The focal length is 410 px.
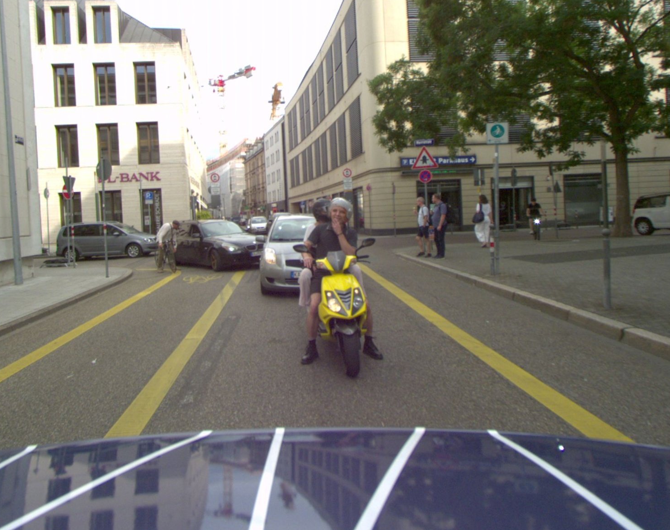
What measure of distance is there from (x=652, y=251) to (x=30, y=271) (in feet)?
52.8

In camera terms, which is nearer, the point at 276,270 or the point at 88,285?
the point at 276,270

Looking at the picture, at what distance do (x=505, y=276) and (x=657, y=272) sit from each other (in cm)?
251

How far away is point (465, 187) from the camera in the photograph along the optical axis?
90.8 ft

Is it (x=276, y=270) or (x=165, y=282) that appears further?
(x=165, y=282)

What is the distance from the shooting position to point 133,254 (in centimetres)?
1637

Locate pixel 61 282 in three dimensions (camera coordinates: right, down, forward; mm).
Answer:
(-7415, 493, 10369)

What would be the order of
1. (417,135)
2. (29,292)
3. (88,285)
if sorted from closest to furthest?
(29,292)
(88,285)
(417,135)

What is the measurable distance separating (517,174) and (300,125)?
109ft

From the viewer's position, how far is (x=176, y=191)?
23.9 m

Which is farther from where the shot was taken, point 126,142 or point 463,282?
point 126,142

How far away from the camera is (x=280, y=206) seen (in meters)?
69.3

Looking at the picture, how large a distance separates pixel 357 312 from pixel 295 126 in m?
55.7

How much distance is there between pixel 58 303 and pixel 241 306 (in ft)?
13.0

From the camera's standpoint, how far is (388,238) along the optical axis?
80.3 feet

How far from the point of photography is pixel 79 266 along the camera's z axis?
15.6 metres

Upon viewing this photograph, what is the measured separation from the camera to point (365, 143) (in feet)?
91.5

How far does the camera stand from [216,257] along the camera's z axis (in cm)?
1111

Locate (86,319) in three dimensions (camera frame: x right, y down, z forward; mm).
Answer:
(-4465, 977, 6986)

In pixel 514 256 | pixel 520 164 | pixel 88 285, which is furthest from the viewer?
pixel 520 164

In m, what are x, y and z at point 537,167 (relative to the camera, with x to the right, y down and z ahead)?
(12.92, -6.51, 28.51)

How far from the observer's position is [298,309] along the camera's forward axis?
15.2ft

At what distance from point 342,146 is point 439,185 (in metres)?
11.8
